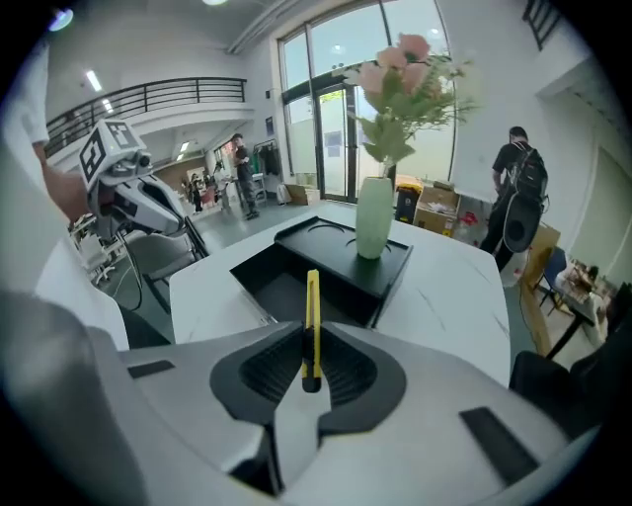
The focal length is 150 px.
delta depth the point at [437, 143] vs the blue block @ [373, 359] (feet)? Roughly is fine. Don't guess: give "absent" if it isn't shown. absent
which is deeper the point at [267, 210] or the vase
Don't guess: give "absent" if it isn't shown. the point at [267, 210]
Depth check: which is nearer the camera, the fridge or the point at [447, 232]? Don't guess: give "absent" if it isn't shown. absent
